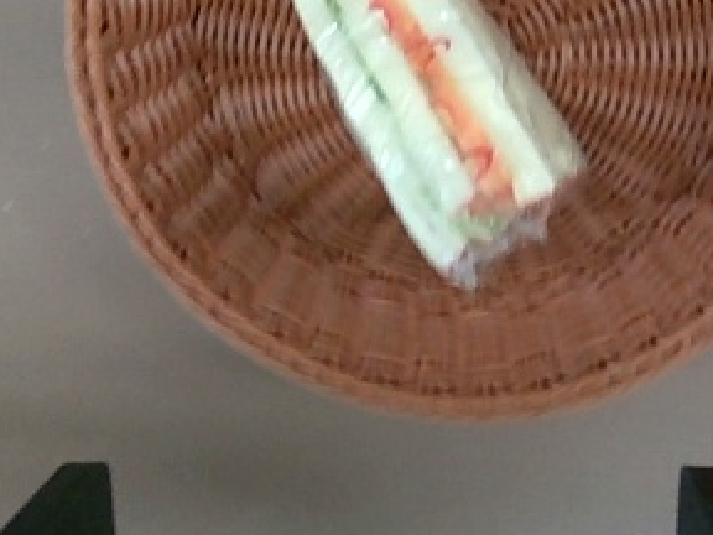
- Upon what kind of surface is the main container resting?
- A plain grey surface.
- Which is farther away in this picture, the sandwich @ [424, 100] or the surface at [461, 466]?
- the surface at [461, 466]
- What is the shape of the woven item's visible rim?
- The visible rim is curved and appears rounded.
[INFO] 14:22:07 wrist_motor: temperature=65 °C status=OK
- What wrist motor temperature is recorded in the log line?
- The recorded wrist motor temperature is 65 °C.
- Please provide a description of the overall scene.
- A sandwich wrapped in clear plastic, with white bread and orange and green fillings, lies in a brown woven basket. The basket rests on a plain grey surface and is partly cut off by the frame. Dark gripper tips are visible at the lower corners.
